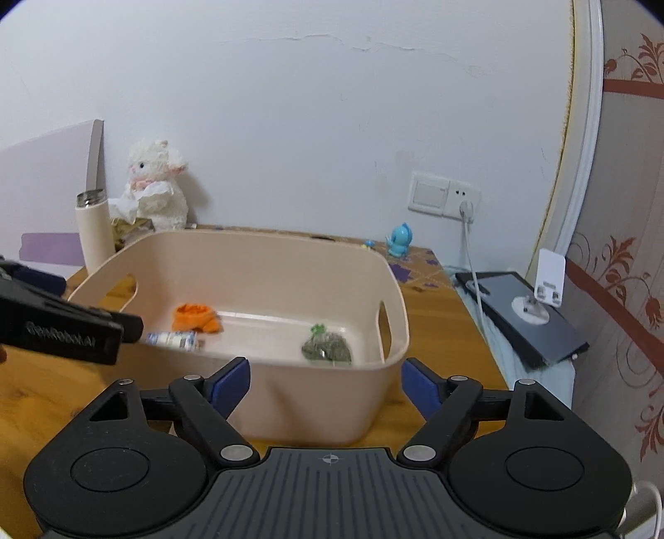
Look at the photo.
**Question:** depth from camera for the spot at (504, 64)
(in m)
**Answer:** 0.484 m.

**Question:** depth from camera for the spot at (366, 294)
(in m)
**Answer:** 0.366 m.

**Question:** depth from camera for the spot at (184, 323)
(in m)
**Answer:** 0.348 m.

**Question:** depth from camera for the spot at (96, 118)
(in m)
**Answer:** 0.532 m.

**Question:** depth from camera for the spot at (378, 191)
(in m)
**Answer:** 0.667 m.

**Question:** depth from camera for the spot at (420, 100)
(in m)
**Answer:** 0.554 m.

